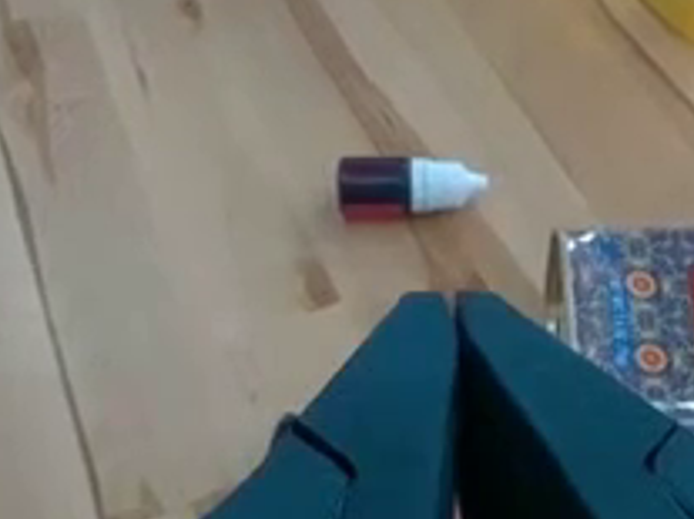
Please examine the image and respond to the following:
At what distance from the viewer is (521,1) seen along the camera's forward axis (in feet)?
1.374

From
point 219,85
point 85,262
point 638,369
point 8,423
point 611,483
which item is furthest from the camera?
point 219,85

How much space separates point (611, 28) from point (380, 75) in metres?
0.090

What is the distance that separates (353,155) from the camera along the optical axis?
379 mm

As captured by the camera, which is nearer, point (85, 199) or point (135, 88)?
point (85, 199)

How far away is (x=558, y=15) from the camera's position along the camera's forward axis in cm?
41.2

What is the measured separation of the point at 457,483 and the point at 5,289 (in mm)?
287

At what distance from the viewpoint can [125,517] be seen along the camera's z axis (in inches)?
12.16

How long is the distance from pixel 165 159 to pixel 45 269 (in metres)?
0.058

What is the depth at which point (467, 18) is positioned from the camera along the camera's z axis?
414 millimetres

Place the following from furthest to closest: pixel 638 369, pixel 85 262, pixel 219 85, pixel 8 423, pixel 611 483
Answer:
pixel 219 85 > pixel 85 262 > pixel 8 423 > pixel 638 369 > pixel 611 483

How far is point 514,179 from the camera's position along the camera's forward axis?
36.8cm

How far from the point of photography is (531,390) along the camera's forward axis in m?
0.083

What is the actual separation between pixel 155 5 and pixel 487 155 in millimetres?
152

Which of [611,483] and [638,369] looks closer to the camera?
[611,483]

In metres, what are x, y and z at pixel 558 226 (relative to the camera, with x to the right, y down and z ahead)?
(0.069, -0.012, 0.356)

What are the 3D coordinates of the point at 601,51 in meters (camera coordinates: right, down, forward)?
(0.095, -0.078, 0.400)

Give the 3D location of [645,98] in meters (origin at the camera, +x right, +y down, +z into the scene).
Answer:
(0.107, -0.058, 0.385)

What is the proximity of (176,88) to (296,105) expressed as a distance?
47mm

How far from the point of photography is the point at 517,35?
0.408 metres

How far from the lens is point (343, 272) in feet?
1.153

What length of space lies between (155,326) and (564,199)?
139 millimetres

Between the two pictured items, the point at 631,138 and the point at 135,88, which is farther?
the point at 135,88
